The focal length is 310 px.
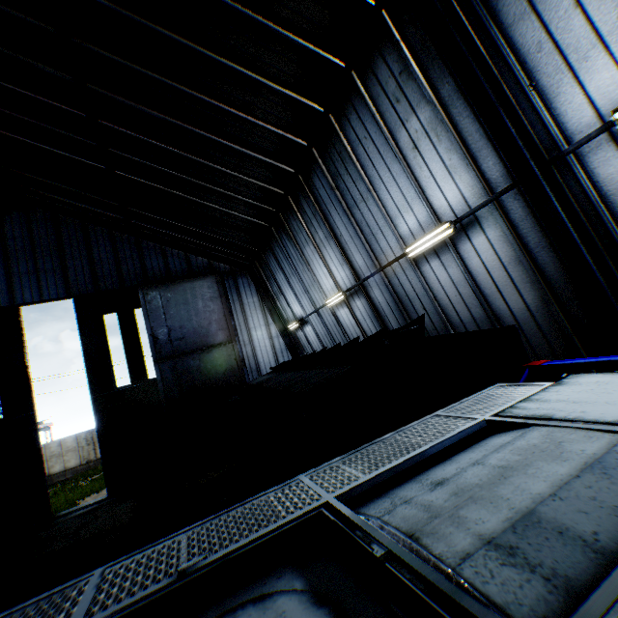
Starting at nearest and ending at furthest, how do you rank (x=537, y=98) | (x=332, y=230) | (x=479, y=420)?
(x=479, y=420)
(x=537, y=98)
(x=332, y=230)

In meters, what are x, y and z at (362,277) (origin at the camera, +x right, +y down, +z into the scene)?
(2.01, -1.18, 11.61)

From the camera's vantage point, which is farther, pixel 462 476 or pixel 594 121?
pixel 594 121

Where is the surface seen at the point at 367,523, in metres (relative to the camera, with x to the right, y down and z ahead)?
(0.32, 1.17, 1.69)

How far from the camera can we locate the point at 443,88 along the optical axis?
6.59 metres

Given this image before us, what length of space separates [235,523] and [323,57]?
9.97 metres

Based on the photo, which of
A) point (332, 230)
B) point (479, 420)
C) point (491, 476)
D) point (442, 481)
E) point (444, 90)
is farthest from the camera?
point (332, 230)

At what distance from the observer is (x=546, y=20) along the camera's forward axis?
16.2 feet

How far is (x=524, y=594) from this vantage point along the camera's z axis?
43.2 inches

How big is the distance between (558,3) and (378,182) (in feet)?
15.8

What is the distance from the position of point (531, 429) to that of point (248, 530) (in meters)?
2.14

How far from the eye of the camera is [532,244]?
21.1 ft

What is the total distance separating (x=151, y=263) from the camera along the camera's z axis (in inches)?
734

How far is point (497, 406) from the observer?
2.99m

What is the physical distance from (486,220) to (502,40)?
3.22 metres

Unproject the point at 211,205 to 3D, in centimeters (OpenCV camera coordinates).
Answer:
(-475, -508, 1512)

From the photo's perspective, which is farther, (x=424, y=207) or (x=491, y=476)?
(x=424, y=207)

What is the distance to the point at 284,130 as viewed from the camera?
411 inches

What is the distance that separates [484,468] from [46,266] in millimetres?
21502

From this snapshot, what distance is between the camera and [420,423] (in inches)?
124

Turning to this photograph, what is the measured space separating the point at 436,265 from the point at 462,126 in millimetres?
3373

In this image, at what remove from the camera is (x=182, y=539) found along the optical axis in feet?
7.09

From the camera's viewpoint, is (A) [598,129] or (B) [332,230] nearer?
(A) [598,129]
